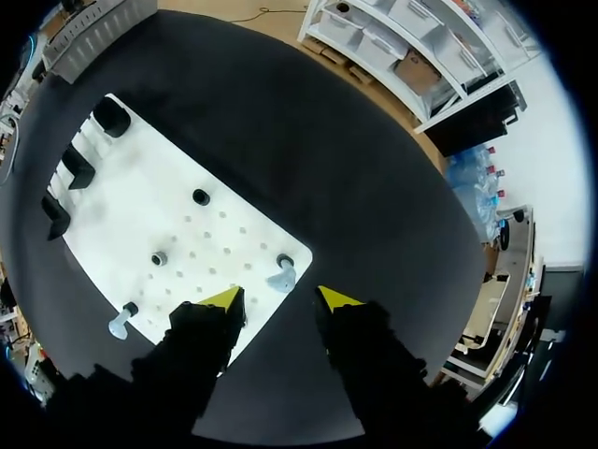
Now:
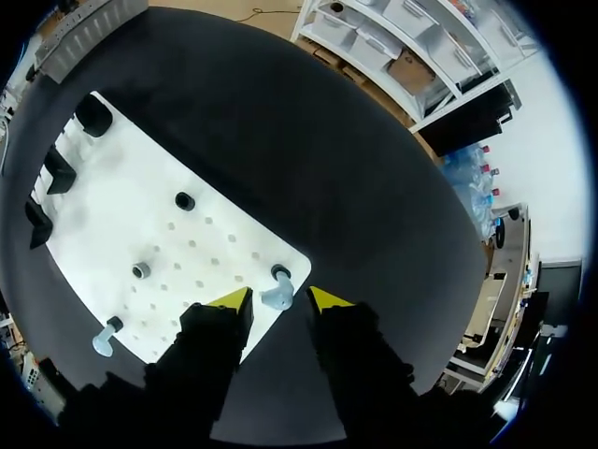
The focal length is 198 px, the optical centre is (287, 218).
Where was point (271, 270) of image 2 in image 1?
[276, 259]
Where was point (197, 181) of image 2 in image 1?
[212, 179]
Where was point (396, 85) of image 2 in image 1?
[402, 85]
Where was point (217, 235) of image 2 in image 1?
[229, 227]
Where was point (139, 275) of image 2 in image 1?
[158, 262]
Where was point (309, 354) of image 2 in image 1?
[310, 341]
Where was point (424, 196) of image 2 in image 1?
[422, 196]
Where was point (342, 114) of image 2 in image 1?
[344, 118]
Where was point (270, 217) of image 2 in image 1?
[277, 212]
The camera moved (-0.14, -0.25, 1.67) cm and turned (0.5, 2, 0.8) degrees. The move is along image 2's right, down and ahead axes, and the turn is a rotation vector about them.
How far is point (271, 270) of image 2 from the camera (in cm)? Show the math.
Same point in image 1: (276, 259)
Lens distortion: small
With the camera's turn undone = (276, 259) rotated by (-0.5, -2, -0.8) degrees = (270, 261)
Shift in y = 261 - 270 = -9 px, too small to triangulate
Depth ≈ 13.4 cm
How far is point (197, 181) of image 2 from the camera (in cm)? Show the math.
Same point in image 1: (212, 179)
Lens distortion: too large to triangulate
Depth ≈ 12.7 cm
